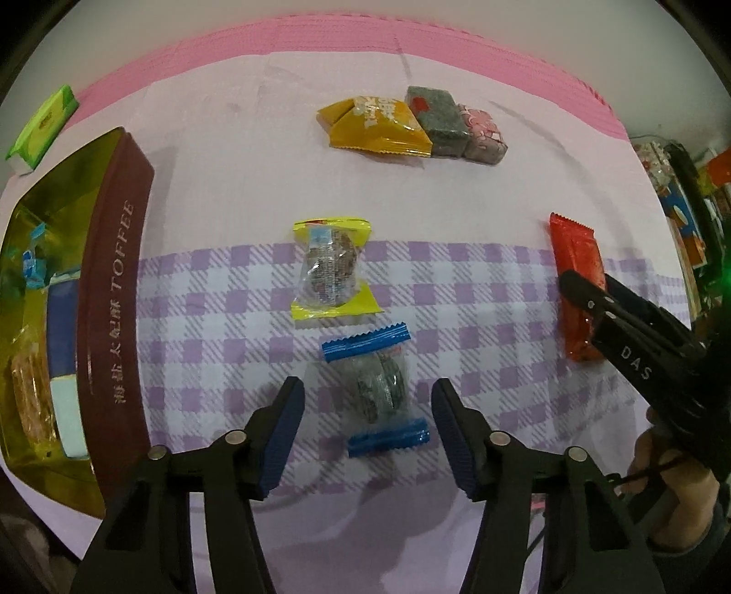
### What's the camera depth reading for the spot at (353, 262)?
~12.9 cm

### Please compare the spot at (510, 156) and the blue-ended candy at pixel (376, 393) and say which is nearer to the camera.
the blue-ended candy at pixel (376, 393)

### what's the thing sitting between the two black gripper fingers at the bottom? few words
clear-wrapped candy with blue ends

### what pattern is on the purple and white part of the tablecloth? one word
checkered

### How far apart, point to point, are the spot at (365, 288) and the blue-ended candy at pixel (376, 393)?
~5.0 cm

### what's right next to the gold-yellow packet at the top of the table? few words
a grey block-shaped piece

